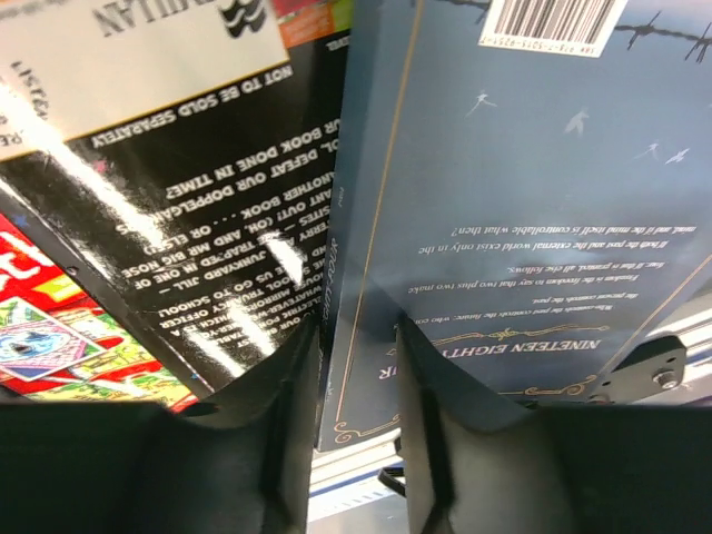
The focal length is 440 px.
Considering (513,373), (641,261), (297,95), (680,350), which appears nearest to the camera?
(297,95)

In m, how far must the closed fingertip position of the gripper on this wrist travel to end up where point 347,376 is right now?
0.019

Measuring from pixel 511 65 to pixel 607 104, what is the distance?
0.094ft

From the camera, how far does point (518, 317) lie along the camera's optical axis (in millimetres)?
158

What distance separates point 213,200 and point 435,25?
0.067 meters

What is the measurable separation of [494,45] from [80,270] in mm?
121

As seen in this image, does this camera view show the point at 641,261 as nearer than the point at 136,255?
No

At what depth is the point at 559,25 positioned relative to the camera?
0.083 meters

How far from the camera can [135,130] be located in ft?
0.311

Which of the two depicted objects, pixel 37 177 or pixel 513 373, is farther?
pixel 513 373

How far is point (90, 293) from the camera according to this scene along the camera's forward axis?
131 millimetres

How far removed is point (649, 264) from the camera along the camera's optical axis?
0.489ft

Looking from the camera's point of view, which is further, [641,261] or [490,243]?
[641,261]

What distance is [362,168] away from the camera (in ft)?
0.326

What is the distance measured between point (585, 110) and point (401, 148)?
1.71 inches

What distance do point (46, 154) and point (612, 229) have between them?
152mm

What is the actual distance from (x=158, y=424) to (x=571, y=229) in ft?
0.405

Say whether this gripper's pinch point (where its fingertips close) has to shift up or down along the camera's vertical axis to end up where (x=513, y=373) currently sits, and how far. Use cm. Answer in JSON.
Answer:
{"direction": "down", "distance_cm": 2.5}

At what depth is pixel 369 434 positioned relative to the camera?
19.0 centimetres

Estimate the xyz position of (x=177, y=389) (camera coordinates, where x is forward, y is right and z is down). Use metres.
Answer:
(0.183, -0.077, 0.050)

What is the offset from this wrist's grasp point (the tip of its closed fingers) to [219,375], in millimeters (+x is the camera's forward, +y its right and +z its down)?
(22, -54, 21)

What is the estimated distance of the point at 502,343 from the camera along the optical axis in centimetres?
16.8

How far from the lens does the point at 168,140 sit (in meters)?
0.098

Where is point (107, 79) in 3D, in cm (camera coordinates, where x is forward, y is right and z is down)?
(8.7, -5.1, -3.9)

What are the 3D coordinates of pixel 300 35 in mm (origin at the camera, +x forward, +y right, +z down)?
(87, -12, -48)

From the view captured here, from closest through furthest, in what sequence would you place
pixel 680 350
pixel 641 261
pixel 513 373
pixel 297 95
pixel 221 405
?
pixel 221 405 → pixel 297 95 → pixel 641 261 → pixel 513 373 → pixel 680 350

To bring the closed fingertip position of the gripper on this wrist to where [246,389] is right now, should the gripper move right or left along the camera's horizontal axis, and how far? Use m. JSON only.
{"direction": "left", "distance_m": 0.021}
